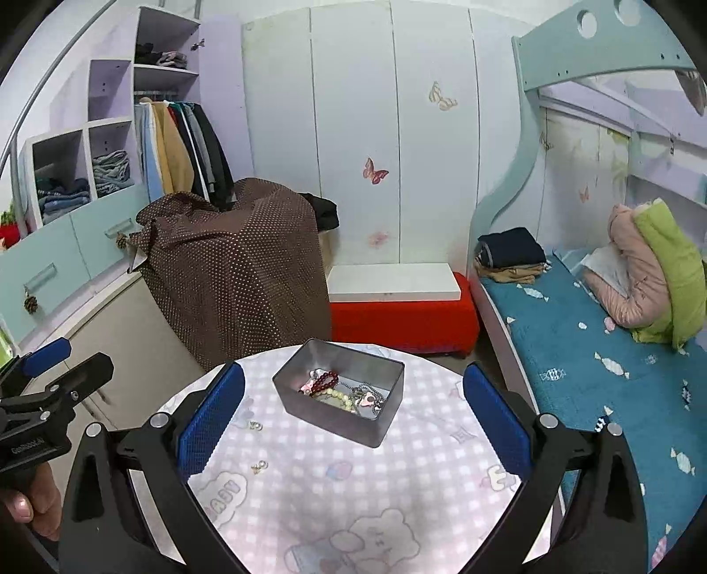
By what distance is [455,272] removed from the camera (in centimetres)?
142.9

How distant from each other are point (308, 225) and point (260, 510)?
90.7cm

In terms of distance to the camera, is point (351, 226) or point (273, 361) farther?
point (351, 226)

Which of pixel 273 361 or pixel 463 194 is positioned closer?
pixel 273 361

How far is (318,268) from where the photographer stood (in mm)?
1089

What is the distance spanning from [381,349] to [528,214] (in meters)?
1.26

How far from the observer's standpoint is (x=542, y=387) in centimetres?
60.4

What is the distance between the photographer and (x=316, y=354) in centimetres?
39.2

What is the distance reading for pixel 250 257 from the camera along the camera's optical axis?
27.12 inches

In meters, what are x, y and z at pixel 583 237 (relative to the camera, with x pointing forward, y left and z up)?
(1.173, -1.368, 0.298)

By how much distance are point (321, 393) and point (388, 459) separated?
136mm

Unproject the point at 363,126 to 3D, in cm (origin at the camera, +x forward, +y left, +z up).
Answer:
(112.3, -5.1, 75.5)

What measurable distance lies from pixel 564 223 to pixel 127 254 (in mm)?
2058

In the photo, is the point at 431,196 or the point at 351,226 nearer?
the point at 431,196

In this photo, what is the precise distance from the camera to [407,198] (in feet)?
4.19

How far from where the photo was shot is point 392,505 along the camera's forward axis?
0.719 ft

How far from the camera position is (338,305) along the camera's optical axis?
1.21m

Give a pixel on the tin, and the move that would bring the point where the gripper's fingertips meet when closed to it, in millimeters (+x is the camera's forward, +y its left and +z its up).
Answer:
(338,393), offset (231, 21, -111)
